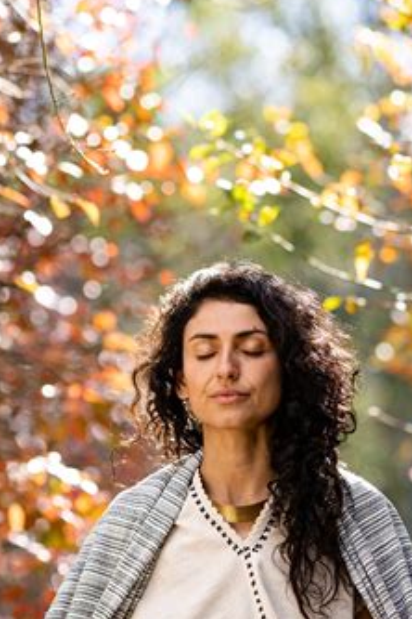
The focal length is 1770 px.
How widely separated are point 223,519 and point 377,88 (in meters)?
14.4

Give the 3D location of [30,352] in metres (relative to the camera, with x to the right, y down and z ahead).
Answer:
(-0.70, 0.17, 7.04)

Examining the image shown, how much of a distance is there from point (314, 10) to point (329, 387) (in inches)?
640

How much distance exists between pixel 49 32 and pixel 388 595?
2.73 m

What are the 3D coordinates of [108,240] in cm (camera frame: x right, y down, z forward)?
(-46, -32, 830)

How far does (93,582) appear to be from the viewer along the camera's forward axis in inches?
180

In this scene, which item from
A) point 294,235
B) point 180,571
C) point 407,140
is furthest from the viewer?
point 294,235

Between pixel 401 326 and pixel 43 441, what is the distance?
2.45m

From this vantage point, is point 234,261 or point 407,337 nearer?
point 234,261

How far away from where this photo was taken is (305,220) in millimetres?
17298

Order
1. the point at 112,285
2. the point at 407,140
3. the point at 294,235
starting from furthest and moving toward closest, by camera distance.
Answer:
the point at 294,235 > the point at 112,285 > the point at 407,140

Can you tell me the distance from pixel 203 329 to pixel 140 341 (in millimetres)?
457

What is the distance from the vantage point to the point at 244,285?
15.5ft

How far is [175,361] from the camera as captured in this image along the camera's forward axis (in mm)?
4863

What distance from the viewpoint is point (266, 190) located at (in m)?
4.99

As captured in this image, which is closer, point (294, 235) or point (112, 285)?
point (112, 285)

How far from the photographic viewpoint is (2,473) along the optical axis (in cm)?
652

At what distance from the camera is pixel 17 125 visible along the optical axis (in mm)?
6676

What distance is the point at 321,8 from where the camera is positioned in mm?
20500

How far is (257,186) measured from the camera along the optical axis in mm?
4966

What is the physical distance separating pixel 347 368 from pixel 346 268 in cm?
1298

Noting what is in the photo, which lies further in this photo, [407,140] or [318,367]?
[407,140]

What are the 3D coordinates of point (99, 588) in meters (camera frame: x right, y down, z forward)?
(-0.28, 0.72, 4.57)
